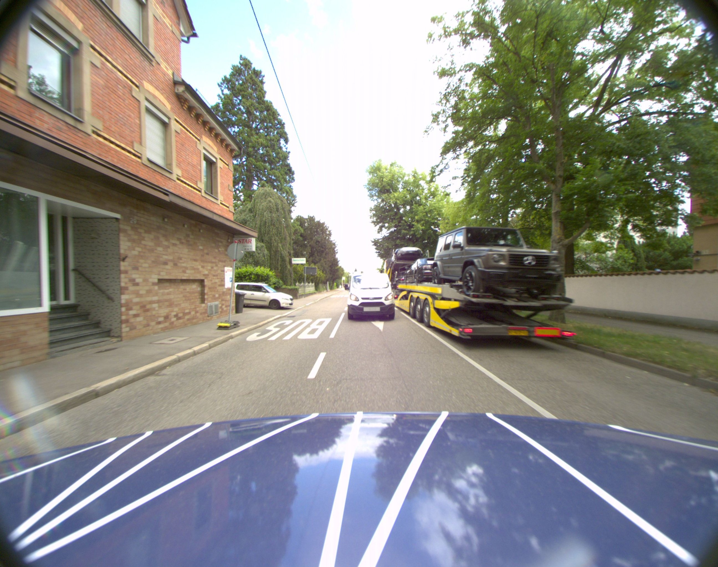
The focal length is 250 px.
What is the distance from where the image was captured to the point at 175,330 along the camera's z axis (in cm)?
796

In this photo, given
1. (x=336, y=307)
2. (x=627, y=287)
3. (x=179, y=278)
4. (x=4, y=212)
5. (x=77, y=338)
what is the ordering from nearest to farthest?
(x=4, y=212) < (x=77, y=338) < (x=179, y=278) < (x=627, y=287) < (x=336, y=307)

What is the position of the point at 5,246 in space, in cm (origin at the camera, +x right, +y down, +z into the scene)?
(-602, -68, 428)

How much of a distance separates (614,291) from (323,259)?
33.1 m

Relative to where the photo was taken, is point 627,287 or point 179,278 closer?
point 179,278

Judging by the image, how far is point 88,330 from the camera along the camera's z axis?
5.88 m

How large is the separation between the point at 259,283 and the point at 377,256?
18.5 m

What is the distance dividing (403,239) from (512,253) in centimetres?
2662

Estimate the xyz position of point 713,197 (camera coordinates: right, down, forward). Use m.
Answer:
(13.42, -3.36, 9.58)

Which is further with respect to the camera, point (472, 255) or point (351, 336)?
point (351, 336)

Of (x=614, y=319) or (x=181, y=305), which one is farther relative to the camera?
(x=614, y=319)

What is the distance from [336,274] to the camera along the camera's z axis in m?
48.6

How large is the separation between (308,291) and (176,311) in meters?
20.8

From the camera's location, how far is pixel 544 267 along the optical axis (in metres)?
4.71

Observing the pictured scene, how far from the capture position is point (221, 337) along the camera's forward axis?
759 cm

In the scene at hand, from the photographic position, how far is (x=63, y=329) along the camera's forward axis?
5.59 meters

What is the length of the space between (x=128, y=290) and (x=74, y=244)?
1.51 m

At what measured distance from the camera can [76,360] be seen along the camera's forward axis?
5.20m

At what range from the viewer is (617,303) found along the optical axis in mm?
9882

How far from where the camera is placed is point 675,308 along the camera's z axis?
8068mm

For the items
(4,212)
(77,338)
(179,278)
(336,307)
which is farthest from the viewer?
(336,307)

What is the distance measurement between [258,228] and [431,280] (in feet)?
53.6

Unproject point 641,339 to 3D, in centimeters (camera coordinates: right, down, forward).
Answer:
(750, 142, 674)
